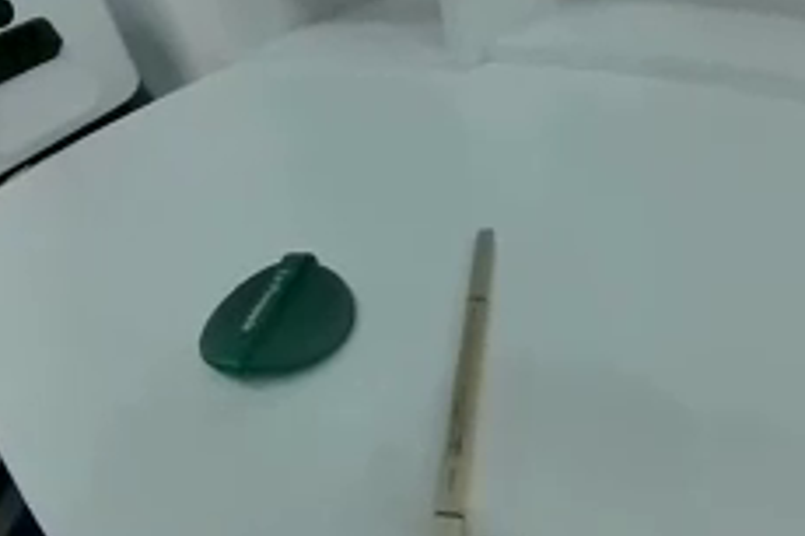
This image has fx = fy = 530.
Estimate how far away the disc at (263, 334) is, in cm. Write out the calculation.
Real size ≈ 5.3 cm
Opposite edges: (212, 369), (343, 281)
Size in pixels = √((343 - 212)² + (369 - 281)²) = 158 px
Distance from the camera = focal length × real size / size in pixels = 530 × 5.3 / 158 = 17.8 cm
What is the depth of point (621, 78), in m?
0.322
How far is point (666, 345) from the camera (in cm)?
15.2
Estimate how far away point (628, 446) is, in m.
0.129
